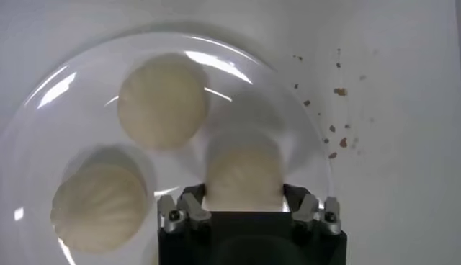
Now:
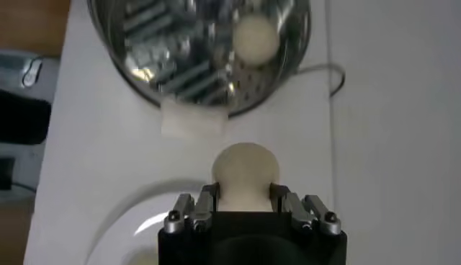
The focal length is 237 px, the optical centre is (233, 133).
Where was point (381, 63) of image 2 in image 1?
out of view
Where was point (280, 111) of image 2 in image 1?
out of view
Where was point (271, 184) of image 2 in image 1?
on the gripper
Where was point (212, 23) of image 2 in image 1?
out of view
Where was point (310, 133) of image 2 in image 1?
out of view
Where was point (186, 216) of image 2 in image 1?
on the gripper
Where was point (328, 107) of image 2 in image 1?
out of view
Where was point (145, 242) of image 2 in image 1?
[102, 137]
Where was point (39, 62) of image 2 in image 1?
out of view
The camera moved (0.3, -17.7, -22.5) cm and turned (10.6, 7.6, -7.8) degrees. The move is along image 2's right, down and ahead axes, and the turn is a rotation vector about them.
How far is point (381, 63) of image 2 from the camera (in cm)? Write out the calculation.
Same point in image 1: out of view, so can't triangulate
Estimated depth ≈ 44.3 cm
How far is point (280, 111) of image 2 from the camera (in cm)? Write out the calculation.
Same point in image 1: out of view, so can't triangulate
Estimated depth ≈ 54.4 cm
